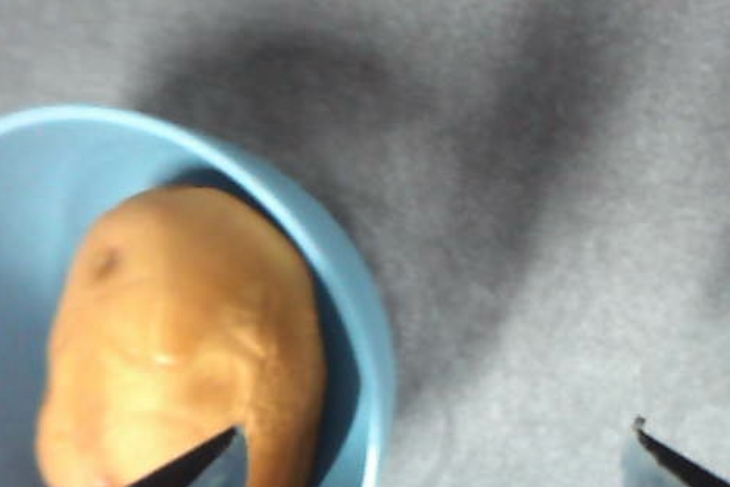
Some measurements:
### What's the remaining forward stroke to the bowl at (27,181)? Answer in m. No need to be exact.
~0.04 m.

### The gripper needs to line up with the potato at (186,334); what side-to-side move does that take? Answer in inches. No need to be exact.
Left: 2 in.

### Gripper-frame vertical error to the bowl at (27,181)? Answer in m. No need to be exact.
Up: 0.04 m.

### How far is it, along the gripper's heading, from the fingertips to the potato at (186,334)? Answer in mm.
~16 mm.

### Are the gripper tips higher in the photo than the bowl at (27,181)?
No.

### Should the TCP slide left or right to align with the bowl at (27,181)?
Left.

